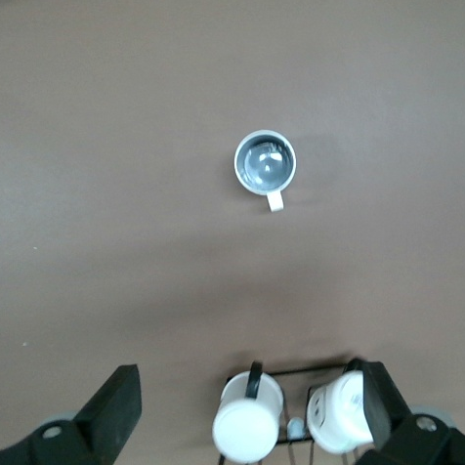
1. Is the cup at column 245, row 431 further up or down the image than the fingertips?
Down
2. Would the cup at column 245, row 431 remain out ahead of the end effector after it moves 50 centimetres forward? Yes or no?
No
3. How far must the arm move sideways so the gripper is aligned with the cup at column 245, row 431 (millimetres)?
27 millimetres to the left
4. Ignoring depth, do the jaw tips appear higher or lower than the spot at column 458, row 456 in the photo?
Higher
